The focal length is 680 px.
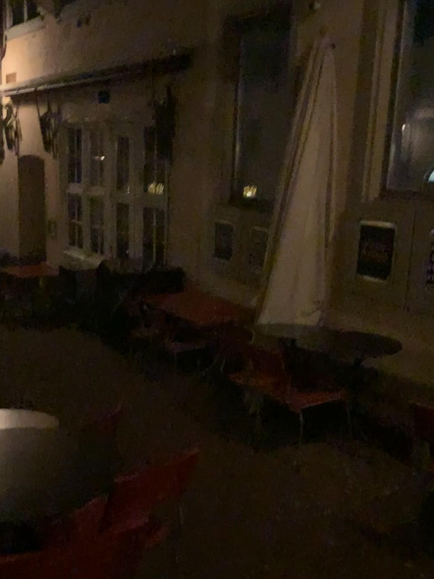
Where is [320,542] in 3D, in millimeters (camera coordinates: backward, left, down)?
(-3288, -511, 1241)

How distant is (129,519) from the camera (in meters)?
1.92

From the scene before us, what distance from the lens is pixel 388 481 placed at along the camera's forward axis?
3.96 m

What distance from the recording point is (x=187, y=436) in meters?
4.67

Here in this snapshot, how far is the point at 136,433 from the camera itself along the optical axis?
4.69 m

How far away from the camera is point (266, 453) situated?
4439 millimetres

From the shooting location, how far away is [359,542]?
10.7ft

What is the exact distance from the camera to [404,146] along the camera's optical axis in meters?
4.94

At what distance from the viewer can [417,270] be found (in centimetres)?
462

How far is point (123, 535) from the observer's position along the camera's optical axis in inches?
74.1

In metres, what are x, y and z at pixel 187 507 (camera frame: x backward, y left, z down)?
(-3.70, 0.16, 1.19)
